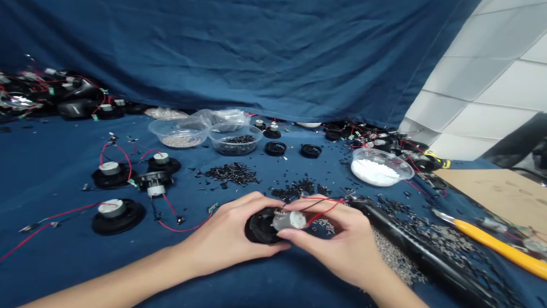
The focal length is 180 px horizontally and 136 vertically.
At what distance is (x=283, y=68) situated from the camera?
494 millimetres

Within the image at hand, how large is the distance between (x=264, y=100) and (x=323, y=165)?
0.321 metres

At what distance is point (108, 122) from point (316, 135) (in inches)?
24.79

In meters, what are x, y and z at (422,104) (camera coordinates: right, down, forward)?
(0.499, -0.218, 0.555)

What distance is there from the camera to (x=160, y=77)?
485mm

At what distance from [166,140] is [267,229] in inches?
14.85

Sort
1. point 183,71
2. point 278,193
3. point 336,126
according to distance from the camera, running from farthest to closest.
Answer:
point 336,126
point 183,71
point 278,193

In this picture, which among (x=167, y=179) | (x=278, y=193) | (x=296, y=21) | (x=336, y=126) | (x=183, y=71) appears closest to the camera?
(x=167, y=179)

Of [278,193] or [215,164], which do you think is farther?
[215,164]

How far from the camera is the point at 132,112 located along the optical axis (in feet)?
1.800

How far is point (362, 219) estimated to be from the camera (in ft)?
0.615

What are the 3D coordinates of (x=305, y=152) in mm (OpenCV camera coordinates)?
(90, -6, 489)

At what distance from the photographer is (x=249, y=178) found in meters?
0.388

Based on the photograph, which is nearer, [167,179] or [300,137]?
[167,179]

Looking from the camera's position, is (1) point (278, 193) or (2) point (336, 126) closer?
(1) point (278, 193)

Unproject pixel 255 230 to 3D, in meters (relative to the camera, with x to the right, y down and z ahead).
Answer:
(-0.021, 0.121, 0.228)

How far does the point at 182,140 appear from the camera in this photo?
1.540ft

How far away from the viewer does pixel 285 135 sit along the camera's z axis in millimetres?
595

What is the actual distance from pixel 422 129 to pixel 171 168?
748mm

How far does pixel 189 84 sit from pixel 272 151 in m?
0.363

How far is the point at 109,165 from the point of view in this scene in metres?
0.315

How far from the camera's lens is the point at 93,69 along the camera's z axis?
47.6 cm

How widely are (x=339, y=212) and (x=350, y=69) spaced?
0.552 metres
